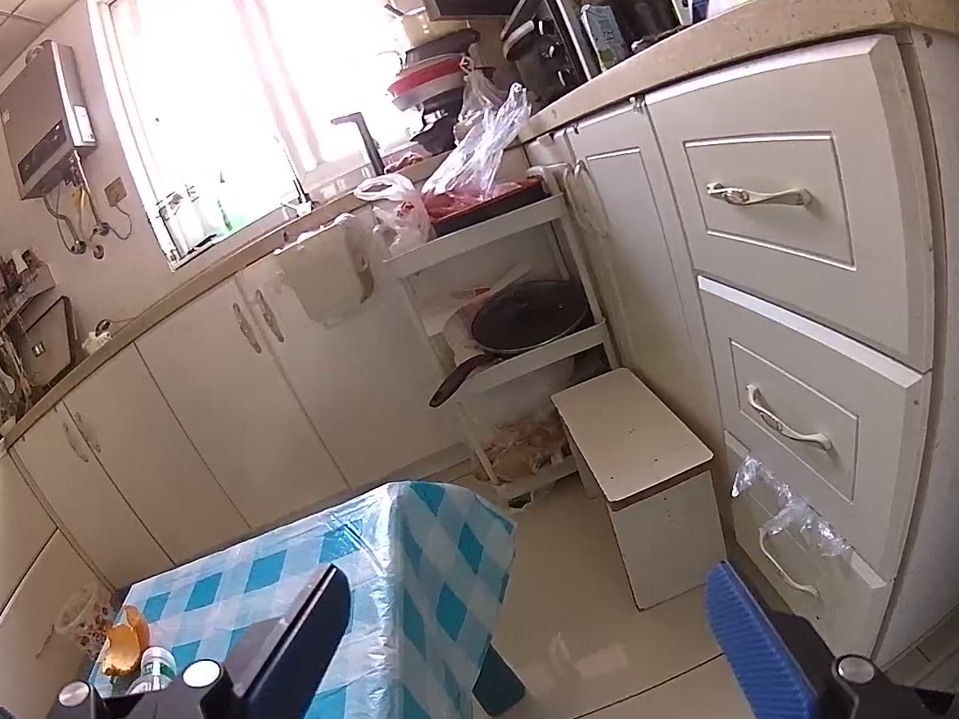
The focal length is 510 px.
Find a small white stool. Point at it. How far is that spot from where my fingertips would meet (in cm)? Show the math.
Where the fingertips would meet: at (532, 575), depth ≈ 12.9 cm
Small white stool: at (635, 451), depth ≈ 76.0 cm
Forward = object depth - fingertip depth = 76.0 - 12.9 = 63.1 cm
Right of the fingertips ≈ 16.2 cm
Down from the fingertips ≈ -1.3 cm
Total distance = √(forward² + right² + down²) = √(63.1² + 16.2² + (-1.3)²) = 65.2 cm
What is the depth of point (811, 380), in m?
0.400
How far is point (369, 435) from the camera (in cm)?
126.8
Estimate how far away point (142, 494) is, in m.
1.202
